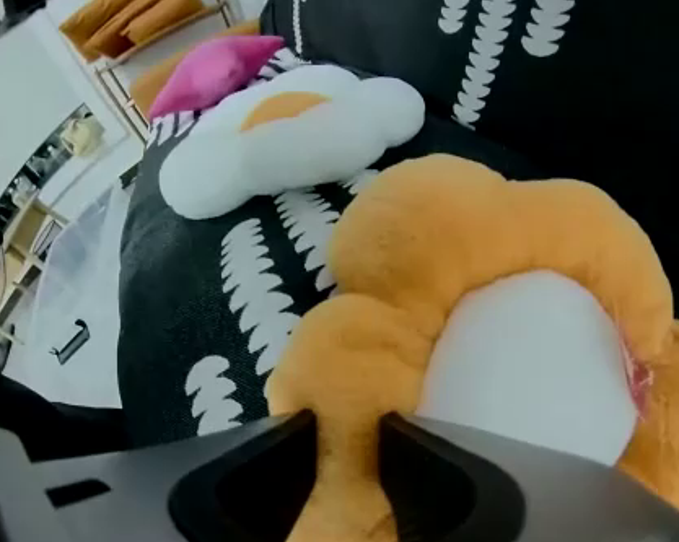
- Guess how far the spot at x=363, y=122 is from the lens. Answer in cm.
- 21.9 cm
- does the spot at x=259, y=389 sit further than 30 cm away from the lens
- No
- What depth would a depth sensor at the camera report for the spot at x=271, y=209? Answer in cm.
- 25.0 cm
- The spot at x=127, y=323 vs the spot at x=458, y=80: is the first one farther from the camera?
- No
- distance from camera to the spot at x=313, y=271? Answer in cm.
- 19.8 cm
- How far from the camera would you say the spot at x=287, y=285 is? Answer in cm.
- 19.7 cm
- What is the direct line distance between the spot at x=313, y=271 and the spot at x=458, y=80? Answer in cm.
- 32.8 cm
